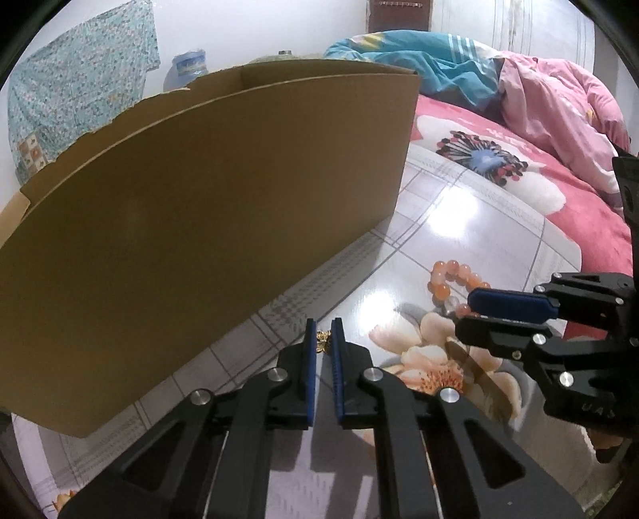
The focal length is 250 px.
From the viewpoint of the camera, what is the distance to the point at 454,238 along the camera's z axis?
168mm

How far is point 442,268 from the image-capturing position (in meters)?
0.148

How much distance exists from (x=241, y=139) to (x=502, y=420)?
0.579 feet

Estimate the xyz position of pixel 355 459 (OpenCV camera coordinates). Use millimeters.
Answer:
(16, 88, 87)

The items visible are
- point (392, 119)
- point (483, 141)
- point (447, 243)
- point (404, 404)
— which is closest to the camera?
point (404, 404)

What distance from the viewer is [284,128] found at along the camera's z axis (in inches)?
2.87

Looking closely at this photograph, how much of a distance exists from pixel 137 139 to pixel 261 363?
0.112 meters

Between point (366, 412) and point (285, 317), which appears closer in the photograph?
point (366, 412)

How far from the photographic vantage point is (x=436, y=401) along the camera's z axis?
0.212 feet

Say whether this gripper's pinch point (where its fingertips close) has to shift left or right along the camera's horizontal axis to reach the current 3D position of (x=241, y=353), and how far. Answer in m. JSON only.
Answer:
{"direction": "left", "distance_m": 0.042}

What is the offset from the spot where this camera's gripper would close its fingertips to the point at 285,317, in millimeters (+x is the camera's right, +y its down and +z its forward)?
(-19, -8, 4)

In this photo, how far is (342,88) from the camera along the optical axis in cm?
7.6

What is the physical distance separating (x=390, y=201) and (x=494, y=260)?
93 mm

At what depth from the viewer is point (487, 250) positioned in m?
0.157

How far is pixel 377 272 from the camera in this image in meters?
0.154

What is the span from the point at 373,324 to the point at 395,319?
0.53 inches

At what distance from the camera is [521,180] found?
0.197 meters

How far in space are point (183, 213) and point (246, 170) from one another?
25mm

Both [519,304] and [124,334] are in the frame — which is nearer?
[124,334]

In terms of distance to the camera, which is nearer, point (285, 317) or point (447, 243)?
point (285, 317)

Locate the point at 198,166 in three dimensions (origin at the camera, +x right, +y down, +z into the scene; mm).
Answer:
(-35, -30, 61)

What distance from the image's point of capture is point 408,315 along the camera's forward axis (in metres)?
0.134

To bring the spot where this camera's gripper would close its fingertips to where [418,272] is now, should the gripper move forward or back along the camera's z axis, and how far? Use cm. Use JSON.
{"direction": "forward", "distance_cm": 2.3}

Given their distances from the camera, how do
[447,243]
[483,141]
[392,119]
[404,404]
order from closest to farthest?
[404,404], [392,119], [447,243], [483,141]

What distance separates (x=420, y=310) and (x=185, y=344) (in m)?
0.131

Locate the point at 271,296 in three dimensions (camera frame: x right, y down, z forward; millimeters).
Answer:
(-28, 16, 136)

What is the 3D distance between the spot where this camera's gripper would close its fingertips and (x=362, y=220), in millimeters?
77
